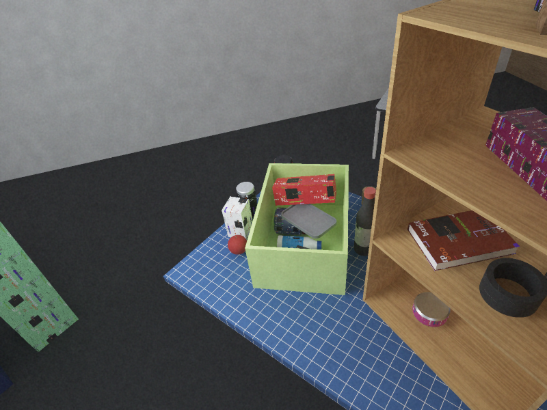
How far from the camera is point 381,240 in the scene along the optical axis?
829mm

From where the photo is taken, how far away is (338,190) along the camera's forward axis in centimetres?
124.3

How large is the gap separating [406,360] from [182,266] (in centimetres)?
68.3

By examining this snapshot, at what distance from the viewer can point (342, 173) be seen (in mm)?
1195

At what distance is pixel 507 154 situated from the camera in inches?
24.13

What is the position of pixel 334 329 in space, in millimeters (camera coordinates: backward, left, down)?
(-938, -156, 319)

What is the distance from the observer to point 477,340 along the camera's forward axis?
2.872ft

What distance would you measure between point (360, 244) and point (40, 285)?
165.1 centimetres

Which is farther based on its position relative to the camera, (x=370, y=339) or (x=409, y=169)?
(x=370, y=339)

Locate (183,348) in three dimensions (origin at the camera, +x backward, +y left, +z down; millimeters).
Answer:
(-1921, 471, 754)

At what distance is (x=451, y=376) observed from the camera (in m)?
0.820

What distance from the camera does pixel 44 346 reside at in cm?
199.6

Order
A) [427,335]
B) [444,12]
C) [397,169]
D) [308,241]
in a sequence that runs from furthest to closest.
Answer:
[308,241], [427,335], [397,169], [444,12]

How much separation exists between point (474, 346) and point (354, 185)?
6.573 feet

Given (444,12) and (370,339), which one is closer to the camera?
(444,12)

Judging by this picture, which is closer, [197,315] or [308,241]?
[308,241]

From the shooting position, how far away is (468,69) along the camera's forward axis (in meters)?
0.676

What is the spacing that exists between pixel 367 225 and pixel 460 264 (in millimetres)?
302

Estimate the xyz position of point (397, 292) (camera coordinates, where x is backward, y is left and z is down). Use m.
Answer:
(-0.993, -0.336, 0.238)

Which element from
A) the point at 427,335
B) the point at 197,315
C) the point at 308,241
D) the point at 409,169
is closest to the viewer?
the point at 409,169

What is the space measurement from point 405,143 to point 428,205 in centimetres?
25.4

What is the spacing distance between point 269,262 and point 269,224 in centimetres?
26.8

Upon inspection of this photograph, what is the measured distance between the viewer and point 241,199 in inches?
46.04
